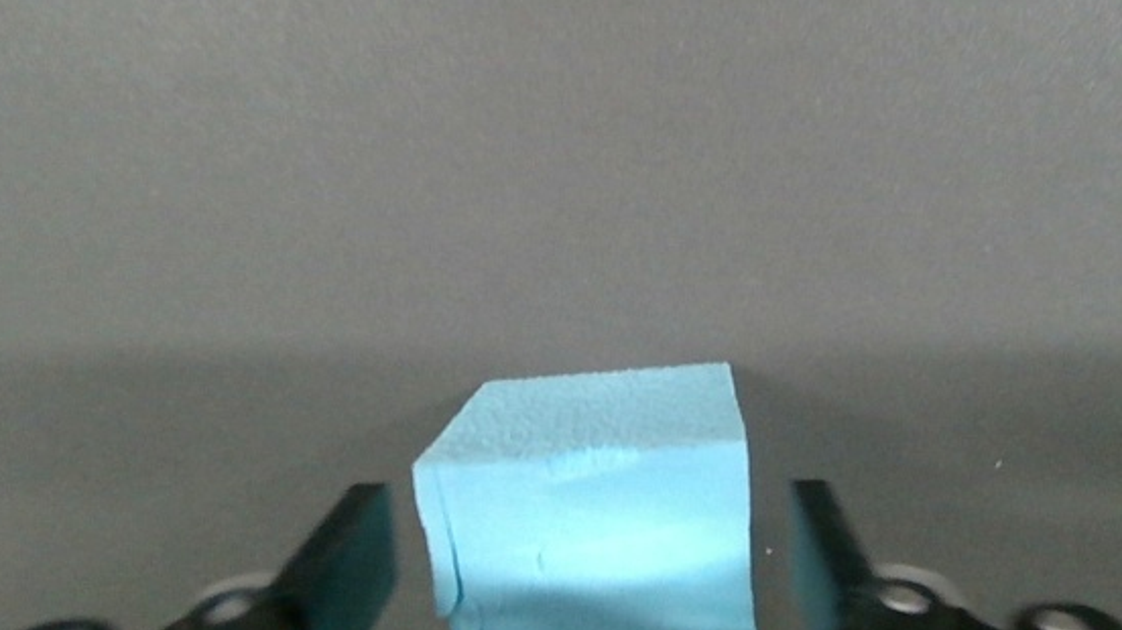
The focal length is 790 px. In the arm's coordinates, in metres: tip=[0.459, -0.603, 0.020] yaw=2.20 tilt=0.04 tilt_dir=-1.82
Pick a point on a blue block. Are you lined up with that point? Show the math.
Blue block: at (584, 498)
Going straight down, the gripper lands at: (593, 542)
Offset right in the image ≈ 0.000 m
Offset up in the image ≈ 0.017 m
Image right, in the arm's axes = (cos(yaw), sin(yaw)) = (cos(2.20), sin(2.20)) = (-0.589, 0.808)
Image up, in the arm's axes = (-sin(yaw), cos(yaw)) = (-0.808, -0.589)
Move = offset right * image right + offset up * image up = 0.000 * (-0.589, 0.808) + 0.017 * (-0.808, -0.589) = (-0.014, -0.010) m
Goal = tip + move = (0.459, -0.603) + (-0.014, -0.010) = (0.445, -0.613) m
Length of the move = sqrt((-0.014)^2 + (-0.010)^2) = 0.017 m
Lined up (within 0.02 m)? 0.017 < 0.02, so yes
